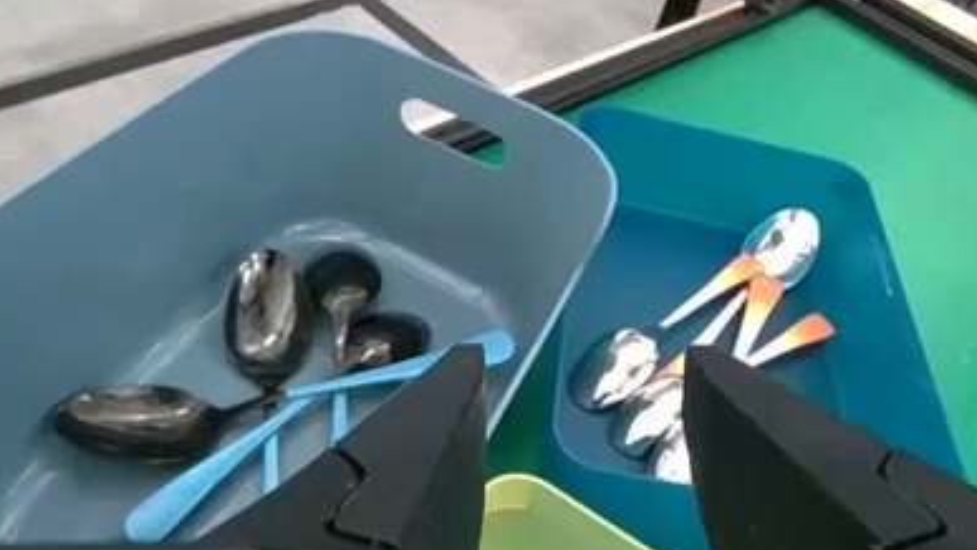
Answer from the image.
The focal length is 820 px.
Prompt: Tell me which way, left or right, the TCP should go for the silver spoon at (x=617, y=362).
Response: Looks like right.

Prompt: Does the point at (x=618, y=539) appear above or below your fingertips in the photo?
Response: The point at (x=618, y=539) appears below the fingertips in the photo.

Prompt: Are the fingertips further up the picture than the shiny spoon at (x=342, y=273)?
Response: No.

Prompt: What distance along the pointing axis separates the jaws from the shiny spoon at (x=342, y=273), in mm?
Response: The shiny spoon at (x=342, y=273) is 288 mm ahead.

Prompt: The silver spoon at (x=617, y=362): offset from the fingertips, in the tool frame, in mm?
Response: The TCP reaches the silver spoon at (x=617, y=362) after a tool-frame translation of 45 mm to the right, 152 mm down and 287 mm forward.

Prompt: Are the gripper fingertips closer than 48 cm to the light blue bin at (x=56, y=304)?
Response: Yes

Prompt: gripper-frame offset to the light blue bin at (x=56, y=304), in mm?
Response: Shift 186 mm to the left, 75 mm down and 189 mm forward.

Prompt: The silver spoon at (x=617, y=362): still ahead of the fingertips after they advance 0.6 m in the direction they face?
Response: No

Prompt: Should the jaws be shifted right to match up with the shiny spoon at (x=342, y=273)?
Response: No

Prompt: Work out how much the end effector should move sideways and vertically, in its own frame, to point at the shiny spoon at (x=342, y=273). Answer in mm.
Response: The in-plane displacement from the gripper axis to the shiny spoon at (x=342, y=273) amounts to 97 mm to the left and 103 mm down.

